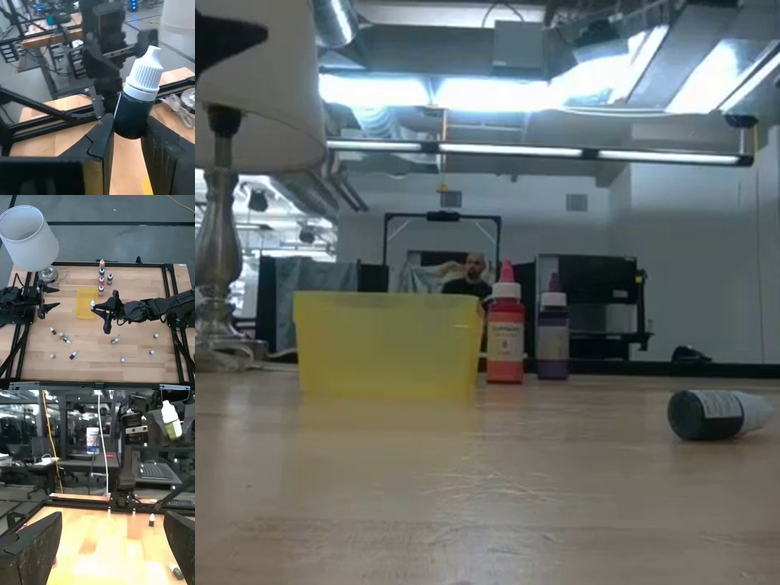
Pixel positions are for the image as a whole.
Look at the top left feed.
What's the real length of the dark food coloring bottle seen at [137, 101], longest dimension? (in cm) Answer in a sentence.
The true length of the dark food coloring bottle seen at [137, 101], not its pixel size, is 5.1 centimeters.

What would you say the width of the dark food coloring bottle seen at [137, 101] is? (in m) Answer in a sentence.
Side to side, the width of the dark food coloring bottle seen at [137, 101] is about 0.017 meters.

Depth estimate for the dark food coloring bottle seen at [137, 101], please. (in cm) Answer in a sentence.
The distance from the camera to the dark food coloring bottle seen at [137, 101] is 8.8 centimeters.

